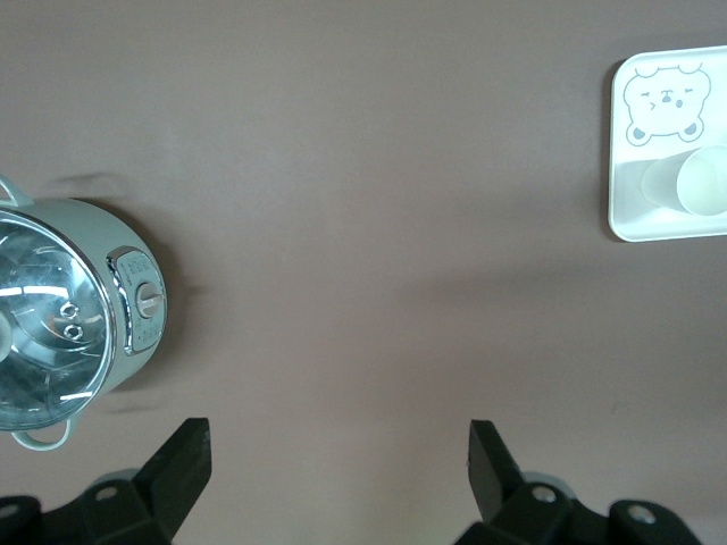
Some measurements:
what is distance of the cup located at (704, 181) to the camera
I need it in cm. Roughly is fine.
50 centimeters

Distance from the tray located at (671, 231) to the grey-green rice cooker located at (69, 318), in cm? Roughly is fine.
74 centimeters

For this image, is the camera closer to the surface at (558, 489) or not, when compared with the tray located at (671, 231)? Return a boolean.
true

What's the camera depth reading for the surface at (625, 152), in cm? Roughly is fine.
54 centimeters

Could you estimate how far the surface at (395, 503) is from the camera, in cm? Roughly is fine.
64 centimeters

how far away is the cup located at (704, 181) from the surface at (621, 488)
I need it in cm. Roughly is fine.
44 centimeters

